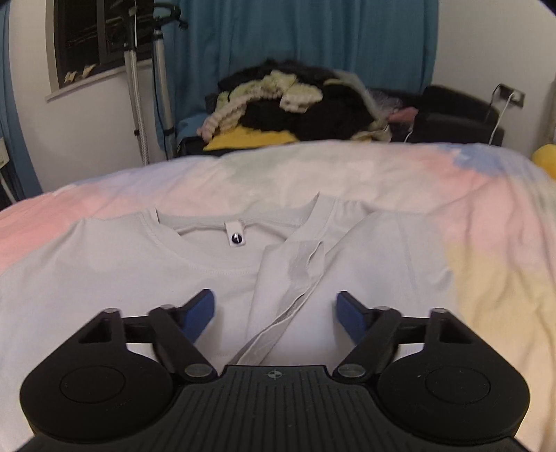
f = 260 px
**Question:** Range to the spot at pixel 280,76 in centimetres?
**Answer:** 96.3 cm

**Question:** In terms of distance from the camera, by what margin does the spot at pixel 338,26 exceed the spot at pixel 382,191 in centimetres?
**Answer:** 71.7 cm

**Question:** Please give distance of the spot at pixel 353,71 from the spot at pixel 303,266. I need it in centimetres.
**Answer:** 142.7 cm

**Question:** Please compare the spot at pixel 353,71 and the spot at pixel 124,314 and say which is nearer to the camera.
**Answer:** the spot at pixel 124,314

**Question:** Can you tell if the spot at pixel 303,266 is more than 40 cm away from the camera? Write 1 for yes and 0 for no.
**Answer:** 0

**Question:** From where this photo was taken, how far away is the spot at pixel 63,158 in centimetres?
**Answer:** 110.0 cm

